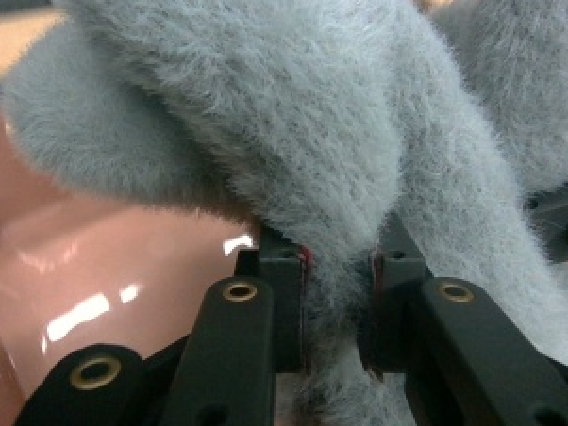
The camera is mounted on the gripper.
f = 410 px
**Question:** How far into the scene is the spot at pixel (342, 419), counting from the camera, in centimetres?
**Answer:** About 8.3 centimeters.

**Question:** How far into the scene is the pink tray at (0, 272), counting from the camera, in centimetres?
**Answer:** About 21.4 centimeters.

**Question:** How far into the scene is the spot at pixel (242, 236), counting from the camera, in centimetres?
**Answer:** About 25.6 centimeters.

**Question:** How far into the scene is the grey sock at (338, 187), counting from the camera, in centimetres?
**Answer:** About 7.8 centimeters.

